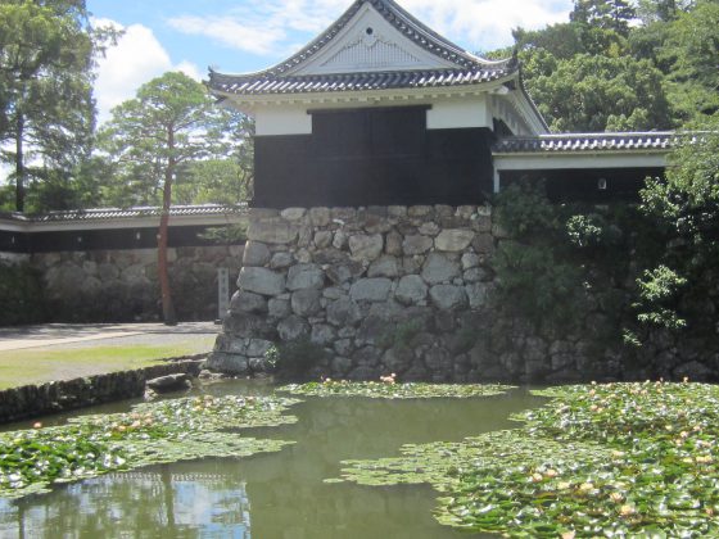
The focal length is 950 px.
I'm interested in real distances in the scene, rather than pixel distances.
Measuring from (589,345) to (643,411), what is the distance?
17.3 feet

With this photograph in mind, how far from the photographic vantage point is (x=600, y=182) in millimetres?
16637

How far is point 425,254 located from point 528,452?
876 centimetres

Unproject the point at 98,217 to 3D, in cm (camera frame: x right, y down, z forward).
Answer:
(-712, -143, 2718)

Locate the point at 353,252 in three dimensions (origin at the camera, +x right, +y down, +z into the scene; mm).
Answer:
(-82, -310, 17107)

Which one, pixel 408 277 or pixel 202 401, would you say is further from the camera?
pixel 408 277

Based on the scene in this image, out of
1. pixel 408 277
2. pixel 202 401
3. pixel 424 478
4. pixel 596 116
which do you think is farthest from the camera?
pixel 596 116

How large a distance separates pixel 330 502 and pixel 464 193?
10.1 m

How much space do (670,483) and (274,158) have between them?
474 inches

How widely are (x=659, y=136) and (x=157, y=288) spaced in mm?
15499

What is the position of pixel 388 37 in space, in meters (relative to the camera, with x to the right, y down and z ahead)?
(0.54, -4.19, 17.31)

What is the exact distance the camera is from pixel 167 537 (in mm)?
6380

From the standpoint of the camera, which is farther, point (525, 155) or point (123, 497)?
point (525, 155)

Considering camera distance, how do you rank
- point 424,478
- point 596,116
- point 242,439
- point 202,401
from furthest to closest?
point 596,116 > point 202,401 > point 242,439 > point 424,478

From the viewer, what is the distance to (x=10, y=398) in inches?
454

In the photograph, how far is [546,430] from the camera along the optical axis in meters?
9.53

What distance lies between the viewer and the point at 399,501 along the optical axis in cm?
705

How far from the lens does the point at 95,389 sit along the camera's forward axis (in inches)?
522

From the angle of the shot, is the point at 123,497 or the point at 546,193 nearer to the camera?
the point at 123,497

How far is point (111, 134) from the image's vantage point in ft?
93.3

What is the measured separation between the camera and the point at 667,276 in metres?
14.9

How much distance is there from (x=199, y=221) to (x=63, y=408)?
14.6 meters

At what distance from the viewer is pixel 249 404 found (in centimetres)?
1222
